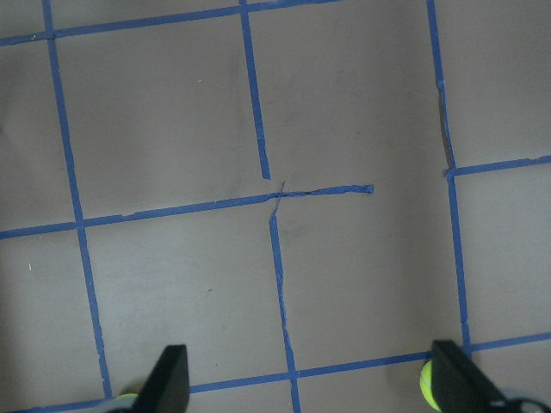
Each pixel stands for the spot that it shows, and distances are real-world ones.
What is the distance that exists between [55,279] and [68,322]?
5.9cm

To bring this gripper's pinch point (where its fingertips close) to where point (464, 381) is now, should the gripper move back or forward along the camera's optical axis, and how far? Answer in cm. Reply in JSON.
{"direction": "back", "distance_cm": 4.2}

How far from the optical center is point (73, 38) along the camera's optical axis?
0.495m

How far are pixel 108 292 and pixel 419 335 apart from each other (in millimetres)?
415

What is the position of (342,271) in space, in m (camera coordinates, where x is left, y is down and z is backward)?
(-0.086, 0.084, -0.526)

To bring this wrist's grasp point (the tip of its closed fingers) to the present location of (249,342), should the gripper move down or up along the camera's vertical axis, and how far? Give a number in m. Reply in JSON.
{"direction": "down", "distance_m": 0.120}

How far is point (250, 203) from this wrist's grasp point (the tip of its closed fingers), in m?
0.364

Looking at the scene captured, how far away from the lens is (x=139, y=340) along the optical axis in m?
0.523

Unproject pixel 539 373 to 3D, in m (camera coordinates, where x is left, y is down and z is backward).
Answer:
(-0.361, 0.228, -0.545)

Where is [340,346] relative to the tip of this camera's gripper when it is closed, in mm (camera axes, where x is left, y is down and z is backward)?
(-73, 127, -373)

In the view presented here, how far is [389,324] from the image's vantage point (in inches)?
21.01

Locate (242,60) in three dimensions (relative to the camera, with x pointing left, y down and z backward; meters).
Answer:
(0.043, -0.186, -0.504)

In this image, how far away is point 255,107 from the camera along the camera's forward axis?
1.668ft

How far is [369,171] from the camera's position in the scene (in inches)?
20.42

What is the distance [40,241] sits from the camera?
0.510 m

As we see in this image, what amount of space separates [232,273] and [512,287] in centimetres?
37.6

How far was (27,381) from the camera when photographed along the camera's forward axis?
52.2 cm

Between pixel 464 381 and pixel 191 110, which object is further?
pixel 191 110

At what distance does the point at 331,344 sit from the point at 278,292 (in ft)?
0.332

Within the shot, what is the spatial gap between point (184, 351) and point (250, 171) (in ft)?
1.253

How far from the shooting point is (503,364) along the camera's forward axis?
0.543 metres

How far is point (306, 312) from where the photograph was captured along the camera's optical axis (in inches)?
20.81

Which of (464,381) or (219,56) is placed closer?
(464,381)

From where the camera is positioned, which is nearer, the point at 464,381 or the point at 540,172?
the point at 464,381

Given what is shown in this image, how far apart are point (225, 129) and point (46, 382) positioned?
40.7cm
